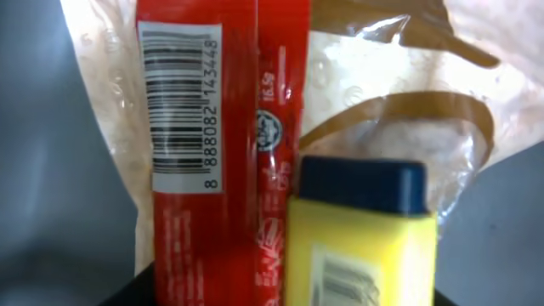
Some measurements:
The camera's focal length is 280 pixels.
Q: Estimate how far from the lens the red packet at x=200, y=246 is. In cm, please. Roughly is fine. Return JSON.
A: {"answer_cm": 6}
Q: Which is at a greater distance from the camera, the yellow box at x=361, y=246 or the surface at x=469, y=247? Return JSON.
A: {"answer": "surface at x=469, y=247"}
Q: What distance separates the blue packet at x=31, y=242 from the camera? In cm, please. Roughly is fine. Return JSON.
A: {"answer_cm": null}
